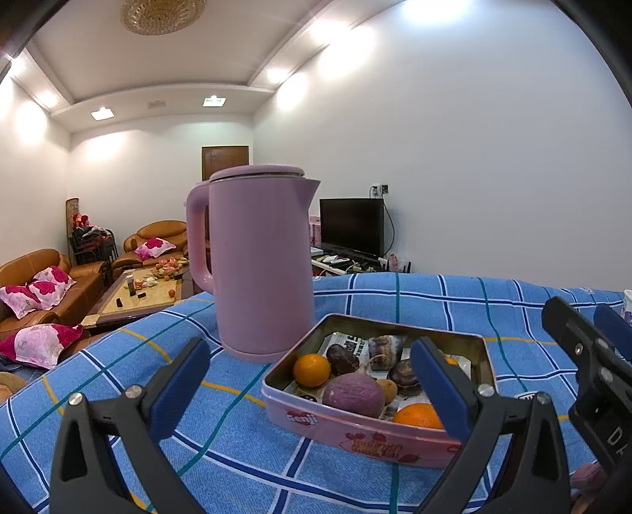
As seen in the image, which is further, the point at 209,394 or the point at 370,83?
the point at 370,83

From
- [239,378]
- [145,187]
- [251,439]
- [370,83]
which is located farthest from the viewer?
[145,187]

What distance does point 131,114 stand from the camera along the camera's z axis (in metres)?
2.629

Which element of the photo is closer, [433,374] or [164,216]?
[433,374]

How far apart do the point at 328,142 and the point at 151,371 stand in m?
2.516

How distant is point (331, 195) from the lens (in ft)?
7.737

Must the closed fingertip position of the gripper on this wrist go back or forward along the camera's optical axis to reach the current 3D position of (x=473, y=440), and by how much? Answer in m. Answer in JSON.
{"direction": "back", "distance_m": 0.089}

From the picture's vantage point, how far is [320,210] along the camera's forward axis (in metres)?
2.293

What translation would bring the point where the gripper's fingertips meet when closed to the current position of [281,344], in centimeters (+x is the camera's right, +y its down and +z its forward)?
(-3.3, 5.4, 15.0)

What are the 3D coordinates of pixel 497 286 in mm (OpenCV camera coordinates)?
(326, 28, 324)

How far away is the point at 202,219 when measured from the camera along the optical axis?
314 millimetres

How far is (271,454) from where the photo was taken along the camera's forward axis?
0.150m

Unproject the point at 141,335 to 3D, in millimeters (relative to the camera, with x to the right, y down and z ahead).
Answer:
(-229, 88, 264)

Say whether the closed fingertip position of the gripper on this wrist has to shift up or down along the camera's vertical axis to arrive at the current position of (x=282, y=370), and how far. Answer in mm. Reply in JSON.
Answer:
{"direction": "down", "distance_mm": 60}

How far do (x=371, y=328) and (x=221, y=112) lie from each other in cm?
483.7

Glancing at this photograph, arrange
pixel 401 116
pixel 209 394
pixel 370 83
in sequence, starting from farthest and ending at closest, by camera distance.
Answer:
pixel 370 83 → pixel 401 116 → pixel 209 394

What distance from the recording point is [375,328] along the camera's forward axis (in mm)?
283

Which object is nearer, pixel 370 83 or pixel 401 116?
pixel 401 116

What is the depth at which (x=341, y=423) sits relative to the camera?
149 mm

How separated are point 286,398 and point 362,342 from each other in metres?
0.153

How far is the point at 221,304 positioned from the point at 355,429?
20.7 centimetres

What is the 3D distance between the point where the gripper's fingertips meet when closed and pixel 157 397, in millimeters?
87

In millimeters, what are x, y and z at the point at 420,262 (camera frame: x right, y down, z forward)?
(801, -58, 1609)

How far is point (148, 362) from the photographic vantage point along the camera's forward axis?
0.743 feet

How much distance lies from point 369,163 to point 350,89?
837mm

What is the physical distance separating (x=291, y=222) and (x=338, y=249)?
1937mm

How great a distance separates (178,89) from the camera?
2.422 metres
